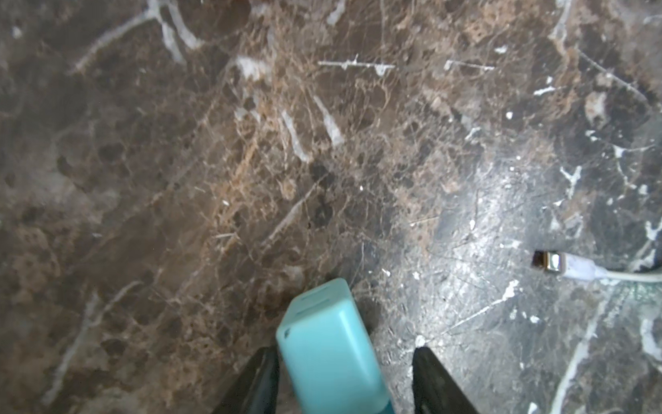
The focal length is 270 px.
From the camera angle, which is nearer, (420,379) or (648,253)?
(420,379)

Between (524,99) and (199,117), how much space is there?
15.0cm

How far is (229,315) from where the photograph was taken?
121mm

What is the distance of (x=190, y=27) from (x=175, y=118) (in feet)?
0.128

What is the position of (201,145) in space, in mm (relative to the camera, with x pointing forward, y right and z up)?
(122, -57, 25)

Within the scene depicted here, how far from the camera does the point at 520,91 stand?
124 mm

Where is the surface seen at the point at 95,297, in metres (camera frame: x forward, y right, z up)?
(0.121, -0.101, -0.036)

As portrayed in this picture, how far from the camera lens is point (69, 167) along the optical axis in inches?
4.79

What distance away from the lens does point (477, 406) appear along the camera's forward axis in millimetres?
121

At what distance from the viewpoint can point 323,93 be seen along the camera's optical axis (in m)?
0.123

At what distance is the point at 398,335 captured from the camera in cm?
12.1

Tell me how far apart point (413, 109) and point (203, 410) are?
0.156 metres

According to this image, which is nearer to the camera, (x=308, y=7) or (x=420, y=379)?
(x=420, y=379)

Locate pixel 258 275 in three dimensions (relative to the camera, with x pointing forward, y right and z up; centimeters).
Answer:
(12.1, -3.1, -2.8)

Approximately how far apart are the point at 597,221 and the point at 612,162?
0.091ft

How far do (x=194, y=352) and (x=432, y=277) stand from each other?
0.360ft

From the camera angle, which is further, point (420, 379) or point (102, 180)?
point (102, 180)

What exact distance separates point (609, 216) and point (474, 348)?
8.9cm

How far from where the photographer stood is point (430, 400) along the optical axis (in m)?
0.075

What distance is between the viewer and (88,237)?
4.77 inches

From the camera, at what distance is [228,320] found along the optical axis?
0.396 ft
